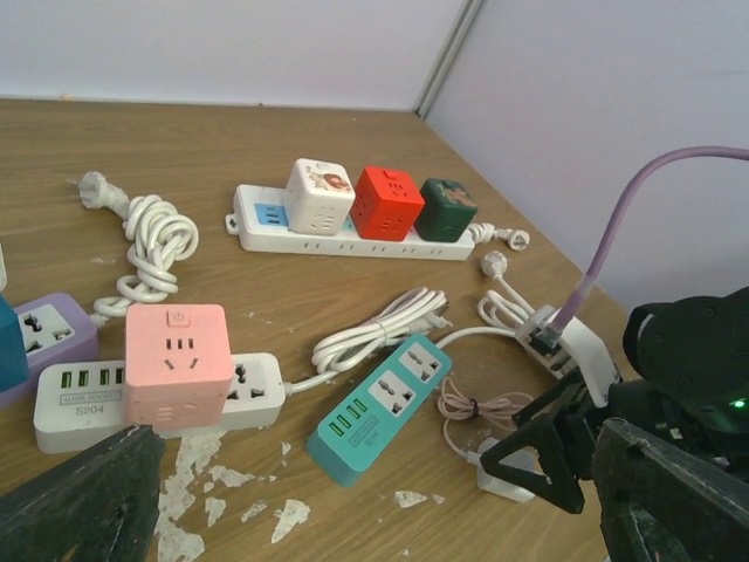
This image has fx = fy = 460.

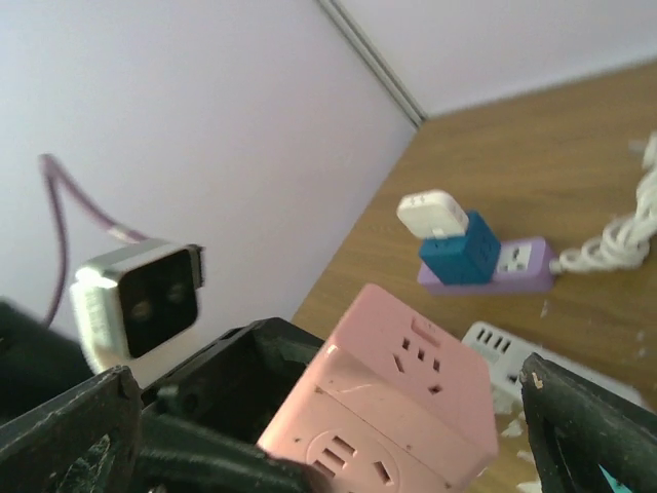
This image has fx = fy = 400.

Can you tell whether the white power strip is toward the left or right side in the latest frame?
right
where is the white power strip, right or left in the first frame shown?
left
